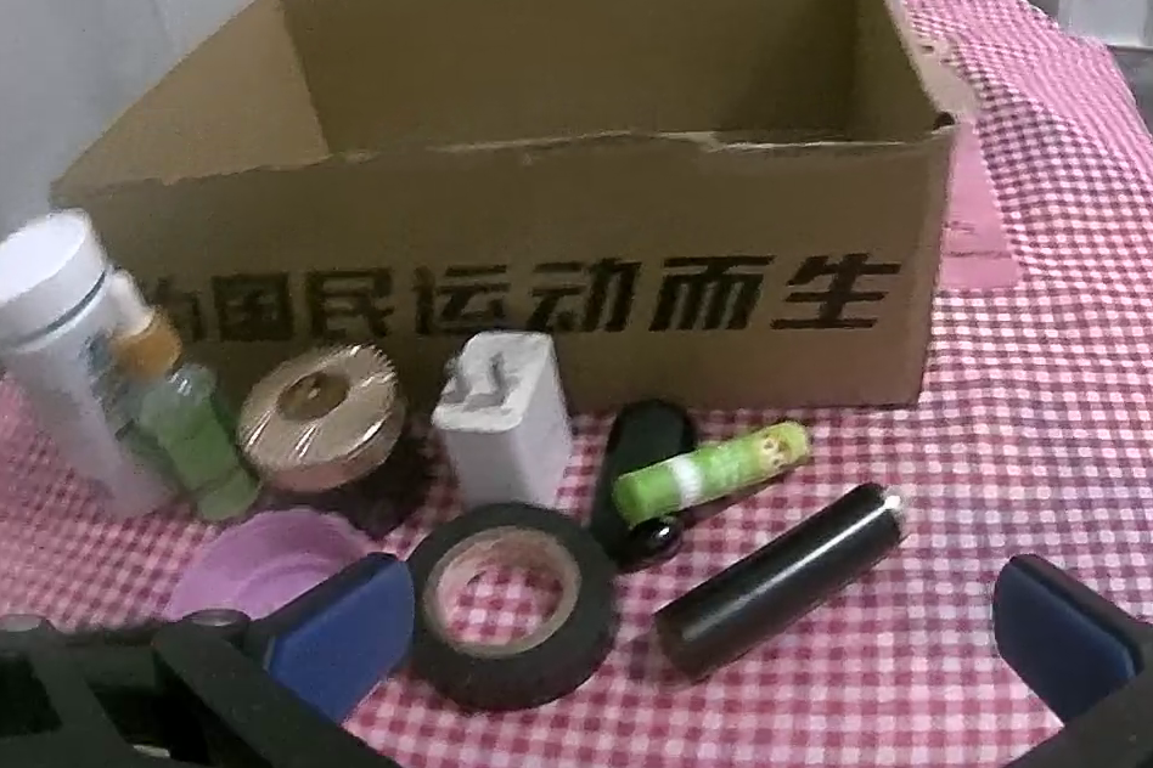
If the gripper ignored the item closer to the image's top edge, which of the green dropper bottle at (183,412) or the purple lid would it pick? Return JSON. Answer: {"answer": "the purple lid"}
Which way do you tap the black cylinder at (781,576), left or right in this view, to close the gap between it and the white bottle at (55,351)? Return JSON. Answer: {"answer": "left"}
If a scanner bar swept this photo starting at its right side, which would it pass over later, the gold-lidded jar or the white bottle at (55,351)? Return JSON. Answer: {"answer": "the white bottle"}
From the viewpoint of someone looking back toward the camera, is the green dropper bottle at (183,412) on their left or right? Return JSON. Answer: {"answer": "right"}
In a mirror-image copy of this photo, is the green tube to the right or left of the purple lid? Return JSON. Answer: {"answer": "left"}
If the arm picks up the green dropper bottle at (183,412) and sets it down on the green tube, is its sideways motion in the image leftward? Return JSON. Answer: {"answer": "no"}
